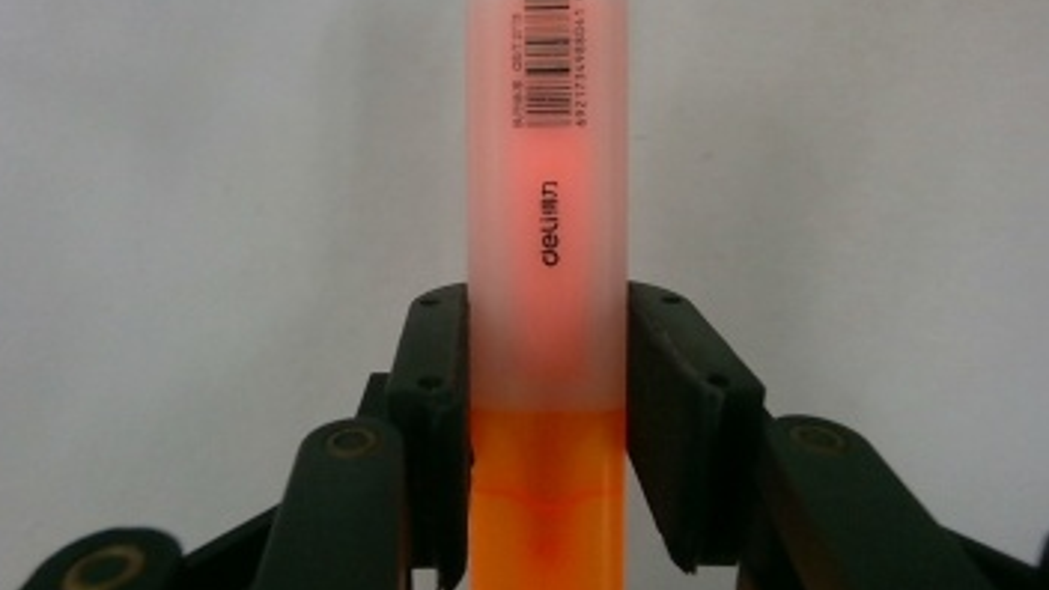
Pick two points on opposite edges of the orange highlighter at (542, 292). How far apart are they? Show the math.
True span ≈ 2.1 cm
Opposite edges: (469, 292), (624, 292)
Apparent span = 624 − 469 = 155 px
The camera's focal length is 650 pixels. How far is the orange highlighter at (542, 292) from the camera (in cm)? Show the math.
Distance = focal length × true span ÷ apparent span = 650 × 2.1 ÷ 155 = 8.8 cm
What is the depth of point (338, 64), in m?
0.14
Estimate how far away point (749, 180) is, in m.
0.15
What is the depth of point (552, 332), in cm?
8.3
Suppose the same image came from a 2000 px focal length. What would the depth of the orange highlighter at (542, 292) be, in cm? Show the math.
Distance = focal length × true span ÷ apparent span = 2000 × 2.1 ÷ 155 = 27.1 cm
